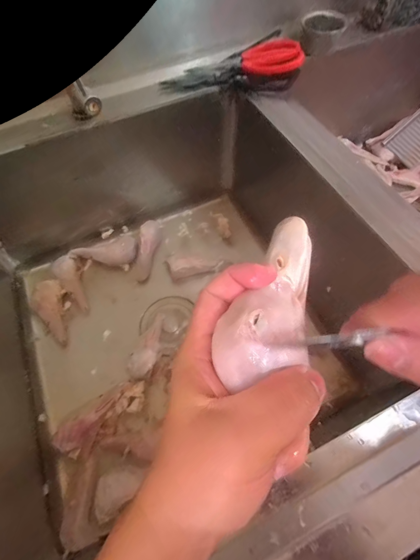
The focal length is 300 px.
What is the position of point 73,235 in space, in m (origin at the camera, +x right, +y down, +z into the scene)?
(-0.287, -0.094, 0.631)

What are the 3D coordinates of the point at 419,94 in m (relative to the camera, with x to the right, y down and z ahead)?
(0.489, -0.431, 0.699)

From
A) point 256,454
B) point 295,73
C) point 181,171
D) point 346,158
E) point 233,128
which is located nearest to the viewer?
point 256,454

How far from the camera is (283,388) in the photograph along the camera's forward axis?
0.133m

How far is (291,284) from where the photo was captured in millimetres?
181

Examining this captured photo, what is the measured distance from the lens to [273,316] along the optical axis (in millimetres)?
159

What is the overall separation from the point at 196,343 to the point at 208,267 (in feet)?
1.379

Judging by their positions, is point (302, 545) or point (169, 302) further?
point (169, 302)

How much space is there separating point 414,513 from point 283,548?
0.095 metres

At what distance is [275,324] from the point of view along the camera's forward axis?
0.156 meters

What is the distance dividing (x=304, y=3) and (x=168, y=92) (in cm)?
31.7

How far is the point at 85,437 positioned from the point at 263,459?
0.410 metres

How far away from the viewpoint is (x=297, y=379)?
0.139 metres

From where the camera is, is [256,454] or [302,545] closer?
[256,454]

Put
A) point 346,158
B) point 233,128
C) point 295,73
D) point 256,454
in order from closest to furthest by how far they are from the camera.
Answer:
point 256,454 < point 346,158 < point 295,73 < point 233,128

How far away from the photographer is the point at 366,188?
0.366m

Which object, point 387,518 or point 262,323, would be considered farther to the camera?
point 387,518

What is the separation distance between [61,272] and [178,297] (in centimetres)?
23.2

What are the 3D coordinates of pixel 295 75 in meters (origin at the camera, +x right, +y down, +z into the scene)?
(0.132, -0.318, 0.467)

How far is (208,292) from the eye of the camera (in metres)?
0.173

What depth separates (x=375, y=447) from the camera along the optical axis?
228mm

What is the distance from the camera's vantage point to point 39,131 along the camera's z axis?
0.450 meters

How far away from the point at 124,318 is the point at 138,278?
0.270 feet
